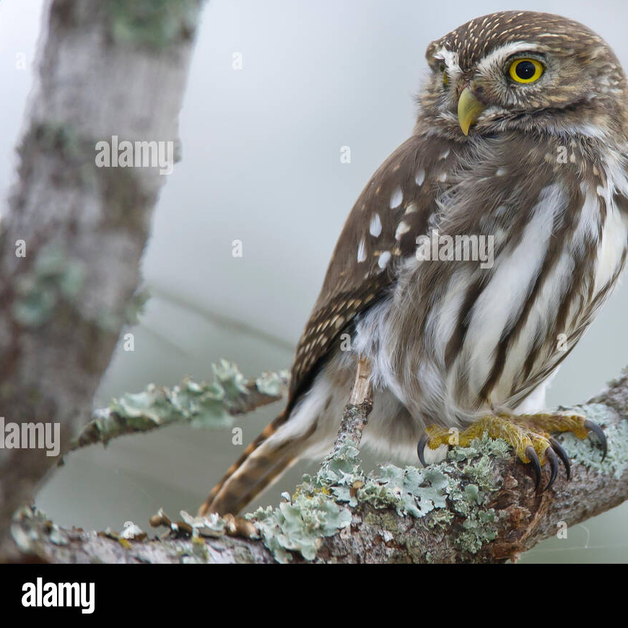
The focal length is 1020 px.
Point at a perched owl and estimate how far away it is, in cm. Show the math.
Location: (471, 255)
Endpoints: (238, 511), (598, 37)
Apparent size = sqrt((598 - 238)^2 + (511 - 37)^2) = 595 px
True size: about 15.8 cm
Depth = focal length * true size / apparent size = 1020 * 15.8 / 595 = 27.1 cm
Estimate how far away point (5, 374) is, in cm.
14.4
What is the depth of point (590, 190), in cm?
26.5
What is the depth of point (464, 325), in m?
0.265
